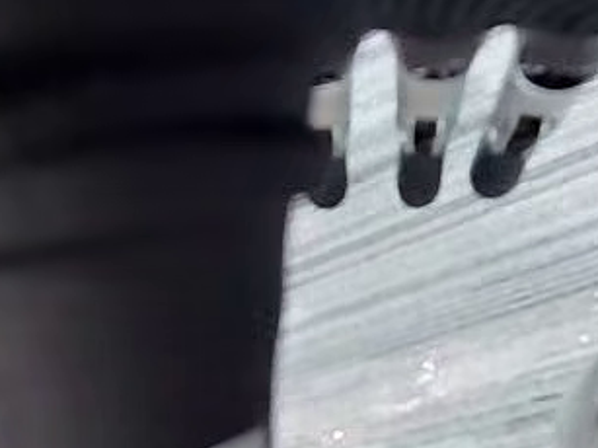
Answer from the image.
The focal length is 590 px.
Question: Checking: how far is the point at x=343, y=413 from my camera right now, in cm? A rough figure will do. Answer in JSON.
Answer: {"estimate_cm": 51}

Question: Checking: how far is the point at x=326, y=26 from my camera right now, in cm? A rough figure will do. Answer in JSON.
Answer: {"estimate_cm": 6}

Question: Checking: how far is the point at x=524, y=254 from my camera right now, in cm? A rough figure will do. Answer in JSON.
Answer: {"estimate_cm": 47}

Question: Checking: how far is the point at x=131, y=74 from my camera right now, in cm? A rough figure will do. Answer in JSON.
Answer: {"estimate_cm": 4}

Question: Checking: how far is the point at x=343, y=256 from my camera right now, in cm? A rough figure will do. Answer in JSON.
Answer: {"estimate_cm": 55}

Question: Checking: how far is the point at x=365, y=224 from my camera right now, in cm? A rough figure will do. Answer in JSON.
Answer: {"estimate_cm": 54}

